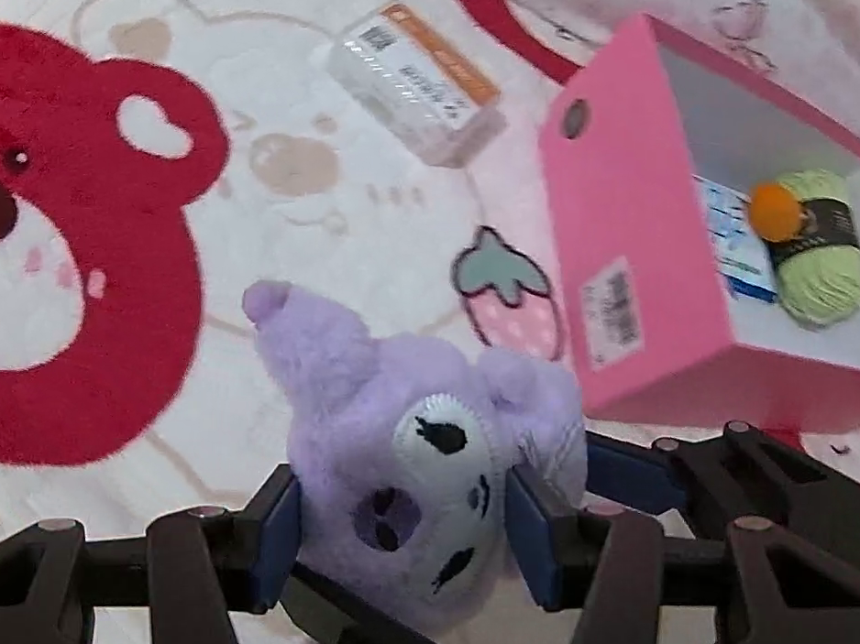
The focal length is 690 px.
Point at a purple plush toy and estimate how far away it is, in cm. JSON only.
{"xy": [403, 436], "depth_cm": 13.1}
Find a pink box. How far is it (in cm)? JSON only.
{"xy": [658, 109], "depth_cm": 31.4}
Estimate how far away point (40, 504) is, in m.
0.222
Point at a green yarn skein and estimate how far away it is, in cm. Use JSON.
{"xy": [821, 283], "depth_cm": 42.2}
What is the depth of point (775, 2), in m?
0.431
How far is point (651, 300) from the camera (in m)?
0.307
